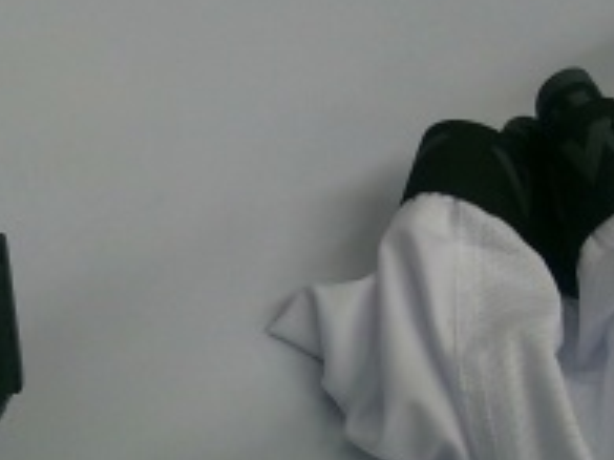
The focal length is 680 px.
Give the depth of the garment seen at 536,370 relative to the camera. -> 6.7 inches
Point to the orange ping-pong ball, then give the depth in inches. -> This image doesn't seem to have an orange ping-pong ball in it.
